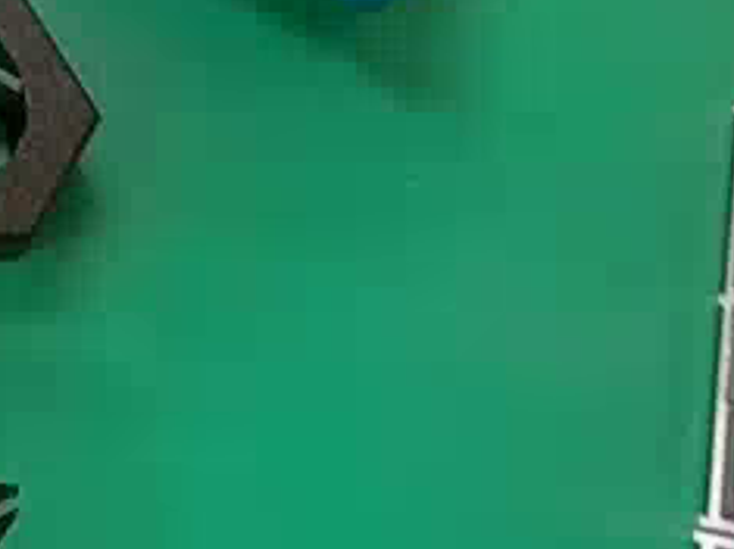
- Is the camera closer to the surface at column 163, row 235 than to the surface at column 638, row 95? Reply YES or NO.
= YES
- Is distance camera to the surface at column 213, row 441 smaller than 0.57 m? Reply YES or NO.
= YES
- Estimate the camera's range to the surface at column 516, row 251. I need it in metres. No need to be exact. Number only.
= 0.40
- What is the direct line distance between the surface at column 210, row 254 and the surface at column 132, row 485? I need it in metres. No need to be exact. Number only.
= 0.10
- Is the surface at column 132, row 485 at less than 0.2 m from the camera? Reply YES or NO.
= NO
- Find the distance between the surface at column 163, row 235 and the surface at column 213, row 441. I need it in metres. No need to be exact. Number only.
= 0.09
